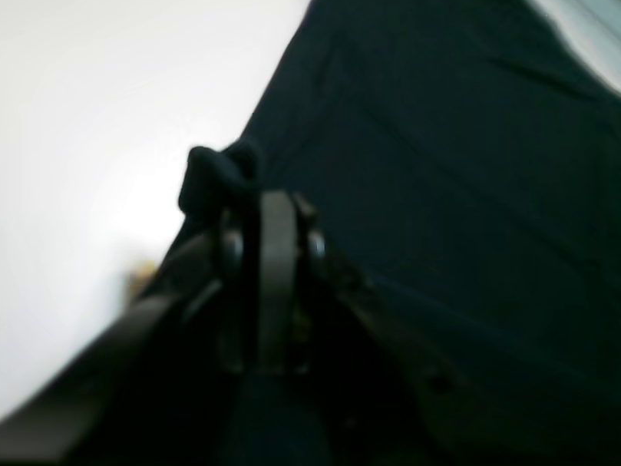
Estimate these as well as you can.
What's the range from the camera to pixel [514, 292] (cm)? Looks like 25.2 cm.
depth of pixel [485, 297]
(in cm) Estimated at 24.2 cm.
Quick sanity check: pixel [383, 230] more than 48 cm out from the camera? no
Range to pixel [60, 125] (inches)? About 6.6 in.
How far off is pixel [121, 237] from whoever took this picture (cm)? That's 16.6 cm.
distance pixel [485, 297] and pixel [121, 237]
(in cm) About 19.3 cm apart.
